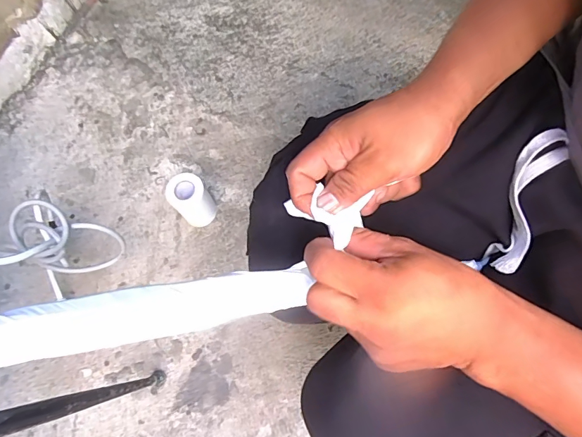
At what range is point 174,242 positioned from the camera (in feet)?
2.44

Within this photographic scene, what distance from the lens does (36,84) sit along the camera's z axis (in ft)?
2.84

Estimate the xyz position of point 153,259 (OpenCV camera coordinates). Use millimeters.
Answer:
(-247, 72, 735)

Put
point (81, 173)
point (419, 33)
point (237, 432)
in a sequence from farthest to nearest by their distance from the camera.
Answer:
point (419, 33)
point (81, 173)
point (237, 432)

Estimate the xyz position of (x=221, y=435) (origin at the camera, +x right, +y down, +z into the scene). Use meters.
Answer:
(-0.109, 0.337, 0.640)

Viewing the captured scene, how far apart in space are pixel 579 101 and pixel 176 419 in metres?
0.66

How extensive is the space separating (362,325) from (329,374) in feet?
0.52

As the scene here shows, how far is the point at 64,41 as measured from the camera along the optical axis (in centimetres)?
90.0

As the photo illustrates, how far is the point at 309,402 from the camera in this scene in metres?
0.39

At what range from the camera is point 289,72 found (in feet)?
2.92

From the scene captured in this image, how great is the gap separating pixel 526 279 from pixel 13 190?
2.795ft

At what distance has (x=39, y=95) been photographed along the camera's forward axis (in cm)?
85.5

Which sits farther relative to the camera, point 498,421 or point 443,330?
point 498,421

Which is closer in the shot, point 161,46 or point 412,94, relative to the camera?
point 412,94

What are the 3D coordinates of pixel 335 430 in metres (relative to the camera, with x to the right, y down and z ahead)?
(0.040, 0.190, 0.369)

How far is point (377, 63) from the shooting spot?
3.096 ft

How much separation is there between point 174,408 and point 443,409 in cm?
46.3

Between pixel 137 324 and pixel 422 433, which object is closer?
pixel 137 324

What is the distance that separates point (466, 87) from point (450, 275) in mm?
139

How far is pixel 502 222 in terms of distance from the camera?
0.38m

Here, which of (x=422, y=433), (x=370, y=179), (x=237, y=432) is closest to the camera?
(x=370, y=179)

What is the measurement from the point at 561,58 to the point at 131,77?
79.4cm

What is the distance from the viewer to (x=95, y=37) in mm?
908
